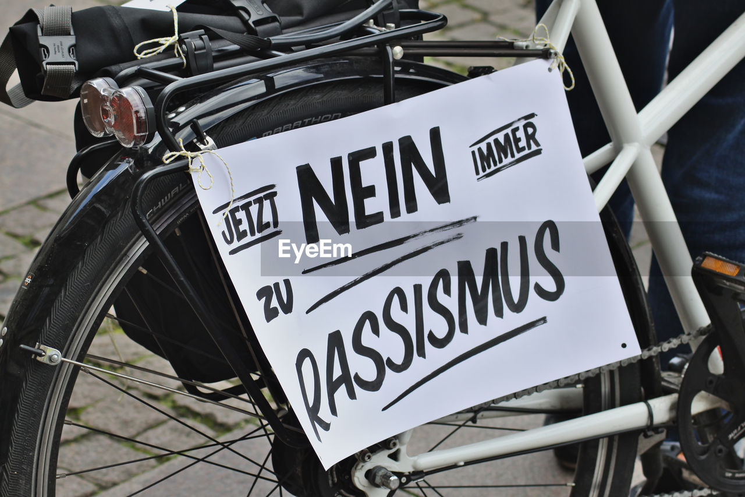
Question: Quick one: is the plastic strap buckle located at column 56, row 50 under 2 centimetres wide?
Answer: No

Question: Length of the straight line joining the bicycle chain located at column 610, row 366 and the white paper sign located at column 419, row 255? No need to be exact. Write numbers in words.
Answer: Twenty-seven centimetres

Question: Judging by the image, how wide do you think the white paper sign located at column 419, row 255 is? No need to be exact. Write numbers in words.
Answer: Thirty-three centimetres

Question: Looking at this photo, is the bicycle spoke located at column 166, row 451 or the white paper sign located at column 419, row 255 farther from where the picture was taken?
Answer: The bicycle spoke

Question: In the actual world, the string knot located at column 202, row 169 is how far from the plastic strap buckle located at column 56, row 50? No need to be exact. Write numbers in words.
Answer: Sixteen centimetres

